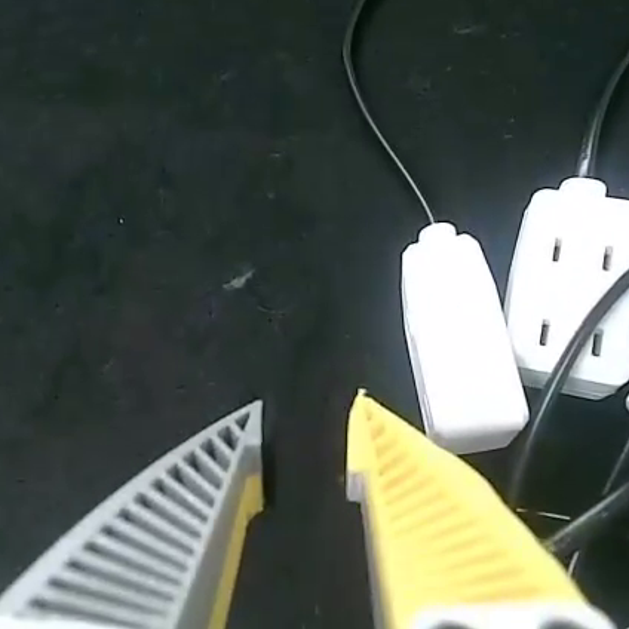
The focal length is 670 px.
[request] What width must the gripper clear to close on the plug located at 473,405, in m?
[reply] 0.022
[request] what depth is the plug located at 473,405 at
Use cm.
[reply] 14.2
